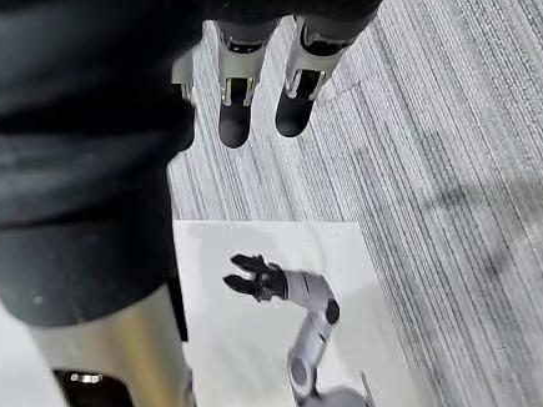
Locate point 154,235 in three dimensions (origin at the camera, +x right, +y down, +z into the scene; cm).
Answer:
(-2.1, 0.6, 6.4)

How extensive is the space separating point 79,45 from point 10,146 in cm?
1.7

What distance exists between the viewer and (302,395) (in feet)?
1.072

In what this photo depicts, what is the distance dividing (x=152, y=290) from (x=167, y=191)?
19mm

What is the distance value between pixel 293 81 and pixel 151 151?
0.351ft

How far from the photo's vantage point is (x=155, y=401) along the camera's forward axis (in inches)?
2.98

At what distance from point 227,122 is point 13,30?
142 millimetres

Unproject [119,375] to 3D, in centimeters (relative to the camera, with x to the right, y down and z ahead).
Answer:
(-2.9, 3.3, 6.7)

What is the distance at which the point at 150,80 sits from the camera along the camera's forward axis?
0.052 metres

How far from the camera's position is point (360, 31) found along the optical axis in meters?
0.117

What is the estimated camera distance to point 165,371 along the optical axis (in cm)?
7.6

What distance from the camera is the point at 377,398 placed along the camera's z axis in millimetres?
436

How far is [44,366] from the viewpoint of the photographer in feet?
0.568

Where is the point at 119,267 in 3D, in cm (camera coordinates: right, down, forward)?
(-2.6, 1.1, 6.0)

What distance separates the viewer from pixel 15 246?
0.051 metres

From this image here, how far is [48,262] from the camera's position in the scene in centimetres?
5.3
